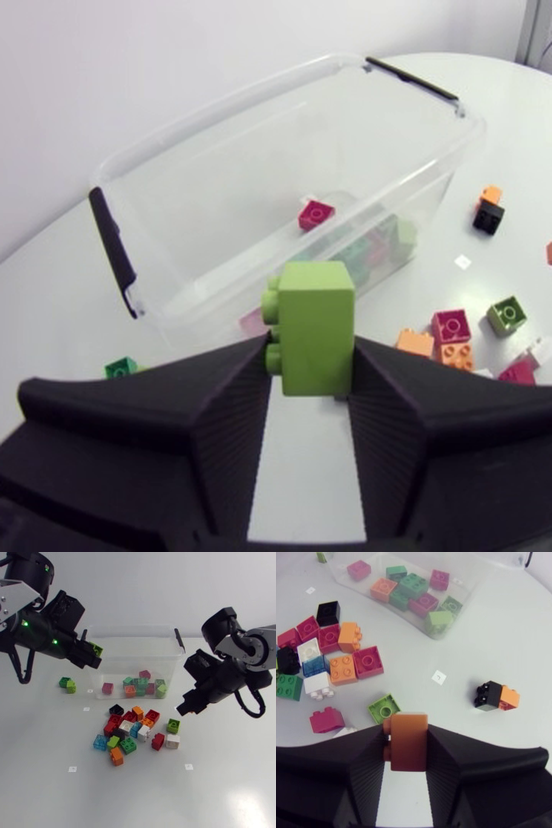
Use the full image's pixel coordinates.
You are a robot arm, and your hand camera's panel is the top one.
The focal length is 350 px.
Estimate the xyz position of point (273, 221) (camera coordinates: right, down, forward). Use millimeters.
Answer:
(-3, -64, 404)

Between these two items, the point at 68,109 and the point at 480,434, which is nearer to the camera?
the point at 480,434

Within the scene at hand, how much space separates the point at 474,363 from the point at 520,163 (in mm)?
342

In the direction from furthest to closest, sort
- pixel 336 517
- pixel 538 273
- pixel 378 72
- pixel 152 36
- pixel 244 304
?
1. pixel 152 36
2. pixel 538 273
3. pixel 378 72
4. pixel 336 517
5. pixel 244 304

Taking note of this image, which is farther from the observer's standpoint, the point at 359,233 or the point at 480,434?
the point at 359,233

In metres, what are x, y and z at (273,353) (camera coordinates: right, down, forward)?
(-0.001, 0.023, 0.100)

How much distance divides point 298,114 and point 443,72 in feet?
1.64

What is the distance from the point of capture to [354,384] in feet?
0.30

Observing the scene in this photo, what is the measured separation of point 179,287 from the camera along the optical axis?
1.062 ft

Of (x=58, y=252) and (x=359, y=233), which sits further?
(x=58, y=252)

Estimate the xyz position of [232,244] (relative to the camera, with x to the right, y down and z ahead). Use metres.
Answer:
(-0.050, -0.035, 0.390)

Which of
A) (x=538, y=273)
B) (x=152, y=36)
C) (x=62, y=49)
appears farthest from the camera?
(x=152, y=36)

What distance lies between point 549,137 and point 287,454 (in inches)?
25.43

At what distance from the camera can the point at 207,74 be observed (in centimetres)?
50.9

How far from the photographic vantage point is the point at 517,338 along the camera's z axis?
0.29 metres

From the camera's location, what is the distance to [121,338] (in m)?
0.37

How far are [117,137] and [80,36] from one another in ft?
0.61

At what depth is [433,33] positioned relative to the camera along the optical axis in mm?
685

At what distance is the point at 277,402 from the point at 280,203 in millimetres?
217

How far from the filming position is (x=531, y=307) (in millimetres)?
305

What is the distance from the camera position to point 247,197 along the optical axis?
359 millimetres

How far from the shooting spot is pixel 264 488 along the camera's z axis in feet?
0.88

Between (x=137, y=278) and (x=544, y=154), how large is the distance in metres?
0.60
